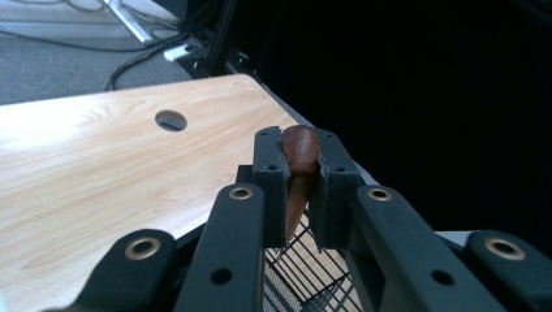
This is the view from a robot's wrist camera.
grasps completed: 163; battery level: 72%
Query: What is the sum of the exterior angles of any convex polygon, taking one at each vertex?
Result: The exterior angles of any convex polygon add up to 360 degrees.
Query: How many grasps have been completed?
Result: 163 grasps
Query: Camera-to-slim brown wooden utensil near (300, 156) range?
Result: about 96 mm
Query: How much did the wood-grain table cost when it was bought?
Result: I can't tell the table's price from the photo.
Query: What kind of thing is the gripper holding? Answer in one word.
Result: Utensil
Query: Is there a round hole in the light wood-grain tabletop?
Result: Yes, the tabletop has a round hole in it.
